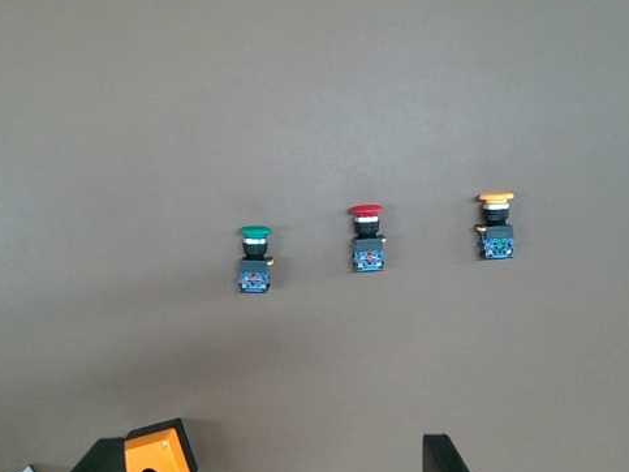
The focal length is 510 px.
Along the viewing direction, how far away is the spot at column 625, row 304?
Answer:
around 63.4 cm
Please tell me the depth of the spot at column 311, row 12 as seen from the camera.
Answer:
around 60.3 cm
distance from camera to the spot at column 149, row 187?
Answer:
around 61.8 cm
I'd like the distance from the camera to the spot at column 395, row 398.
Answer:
around 64.1 cm
